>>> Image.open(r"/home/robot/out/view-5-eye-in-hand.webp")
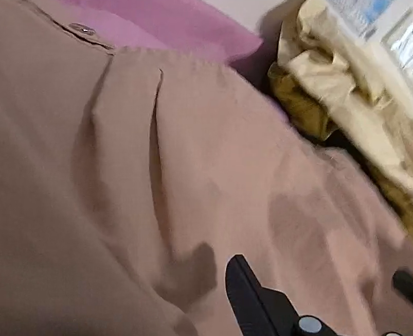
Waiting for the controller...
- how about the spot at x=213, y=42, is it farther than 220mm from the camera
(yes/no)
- yes
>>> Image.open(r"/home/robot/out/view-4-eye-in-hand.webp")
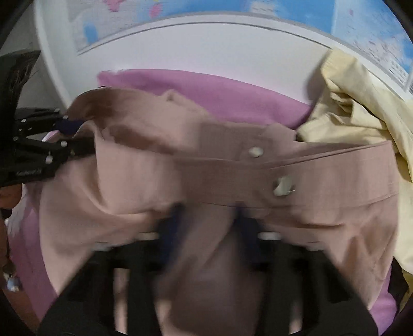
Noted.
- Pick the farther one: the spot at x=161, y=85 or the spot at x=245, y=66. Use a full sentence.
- Between the spot at x=161, y=85 and the spot at x=245, y=66, the object deeper in the scene is the spot at x=161, y=85.
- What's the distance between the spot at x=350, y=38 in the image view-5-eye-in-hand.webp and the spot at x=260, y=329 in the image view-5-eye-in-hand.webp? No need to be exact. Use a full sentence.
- The distance from the spot at x=350, y=38 in the image view-5-eye-in-hand.webp to the spot at x=260, y=329 in the image view-5-eye-in-hand.webp is 453mm.
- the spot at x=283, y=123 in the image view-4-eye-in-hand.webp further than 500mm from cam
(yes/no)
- no
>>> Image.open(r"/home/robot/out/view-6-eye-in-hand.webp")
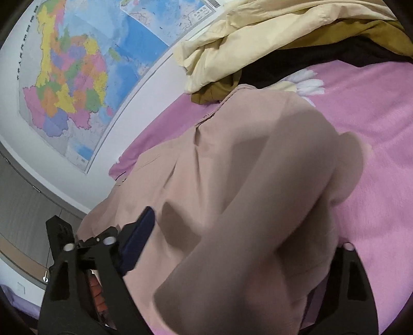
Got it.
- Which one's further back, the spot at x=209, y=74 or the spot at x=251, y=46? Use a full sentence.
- When the spot at x=209, y=74 and the spot at x=251, y=46 are compared by camera distance, the farther is the spot at x=209, y=74.
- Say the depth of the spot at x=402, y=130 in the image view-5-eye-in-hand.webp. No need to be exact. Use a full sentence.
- The z-distance from the camera to the spot at x=402, y=130 in the image view-5-eye-in-hand.webp is 380mm.
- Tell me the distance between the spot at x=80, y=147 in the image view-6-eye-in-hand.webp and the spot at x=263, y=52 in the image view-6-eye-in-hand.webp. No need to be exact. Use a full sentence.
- Measured point to point, the spot at x=80, y=147 in the image view-6-eye-in-hand.webp and the spot at x=263, y=52 in the image view-6-eye-in-hand.webp are 737mm apart.
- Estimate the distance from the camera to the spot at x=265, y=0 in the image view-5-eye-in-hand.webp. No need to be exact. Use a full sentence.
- Looking through the camera, the spot at x=265, y=0 in the image view-5-eye-in-hand.webp is about 355mm away.
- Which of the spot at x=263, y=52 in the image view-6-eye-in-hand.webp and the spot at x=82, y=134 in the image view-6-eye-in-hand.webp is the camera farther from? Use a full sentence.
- Of the spot at x=263, y=52 in the image view-6-eye-in-hand.webp and the spot at x=82, y=134 in the image view-6-eye-in-hand.webp, the more distant from the viewpoint is the spot at x=82, y=134 in the image view-6-eye-in-hand.webp.
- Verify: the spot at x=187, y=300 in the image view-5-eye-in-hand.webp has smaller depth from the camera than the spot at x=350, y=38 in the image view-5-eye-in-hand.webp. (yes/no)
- yes
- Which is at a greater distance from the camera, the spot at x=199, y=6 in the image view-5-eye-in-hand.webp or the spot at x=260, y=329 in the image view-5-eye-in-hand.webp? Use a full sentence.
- In terms of distance to the camera, between the spot at x=199, y=6 in the image view-5-eye-in-hand.webp and the spot at x=260, y=329 in the image view-5-eye-in-hand.webp the larger belongs to the spot at x=199, y=6 in the image view-5-eye-in-hand.webp.
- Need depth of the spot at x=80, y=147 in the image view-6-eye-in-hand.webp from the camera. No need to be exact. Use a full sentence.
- The camera depth at the spot at x=80, y=147 in the image view-6-eye-in-hand.webp is 531mm.
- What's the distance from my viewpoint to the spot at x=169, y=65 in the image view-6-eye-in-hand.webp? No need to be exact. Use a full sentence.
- The camera sees the spot at x=169, y=65 in the image view-6-eye-in-hand.webp at a depth of 308mm.
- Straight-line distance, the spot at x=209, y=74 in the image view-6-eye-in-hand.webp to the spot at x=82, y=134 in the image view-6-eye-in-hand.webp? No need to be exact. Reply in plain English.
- Straight-line distance, the spot at x=209, y=74 in the image view-6-eye-in-hand.webp to the spot at x=82, y=134 in the image view-6-eye-in-hand.webp: 555mm.
